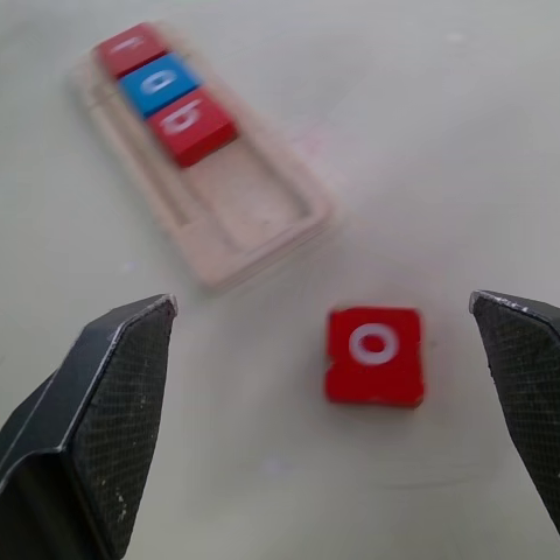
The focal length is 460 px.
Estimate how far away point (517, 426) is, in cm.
8.5
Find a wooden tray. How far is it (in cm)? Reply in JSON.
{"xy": [244, 204], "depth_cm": 19.1}
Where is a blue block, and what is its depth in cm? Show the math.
Pixel: (165, 81)
Edge pixels: (130, 100), (186, 66)
Apparent size = √((186 − 130)² + (100 − 66)²) = 66 px
Actual size ≈ 3.2 cm
Distance = focal length × actual size / apparent size = 460 × 3.2 / 66 = 22.3 cm
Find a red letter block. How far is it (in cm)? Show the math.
Pixel: (375, 341)
Edge pixels: (374, 403), (377, 308)
Apparent size = √((377 − 374)² + (403 − 308)²) = 95 px
Actual size ≈ 3.1 cm
Distance = focal length × actual size / apparent size = 460 × 3.1 / 95 = 15.0 cm
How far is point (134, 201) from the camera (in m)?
0.206
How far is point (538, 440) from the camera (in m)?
0.077
